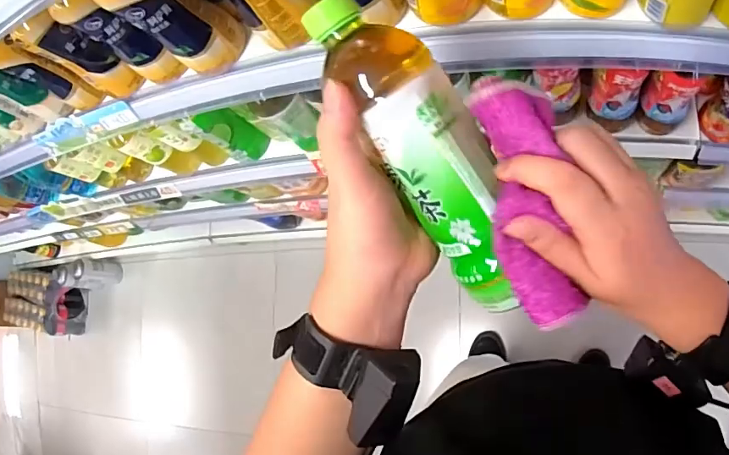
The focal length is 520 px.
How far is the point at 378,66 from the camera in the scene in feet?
0.887

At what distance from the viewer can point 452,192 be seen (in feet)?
0.920

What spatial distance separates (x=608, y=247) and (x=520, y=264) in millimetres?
50

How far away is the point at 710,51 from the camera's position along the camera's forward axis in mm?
401

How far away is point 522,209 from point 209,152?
2.018ft

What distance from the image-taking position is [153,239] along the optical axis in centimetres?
156.7

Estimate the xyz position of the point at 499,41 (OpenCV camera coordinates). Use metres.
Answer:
(0.115, -0.174, 0.445)

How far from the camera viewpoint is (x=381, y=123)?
27.1cm

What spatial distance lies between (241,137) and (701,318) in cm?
62.2

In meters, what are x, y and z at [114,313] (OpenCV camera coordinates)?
(-0.935, 0.273, 1.745)

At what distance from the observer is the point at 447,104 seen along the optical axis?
0.274m

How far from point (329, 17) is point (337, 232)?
12.1cm

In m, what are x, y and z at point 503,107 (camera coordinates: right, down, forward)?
(0.071, -0.065, 0.264)

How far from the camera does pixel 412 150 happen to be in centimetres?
27.4

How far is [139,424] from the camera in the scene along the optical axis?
5.528 ft

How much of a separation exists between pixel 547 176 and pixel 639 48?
0.904ft

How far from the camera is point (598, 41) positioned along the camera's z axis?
42.1 centimetres
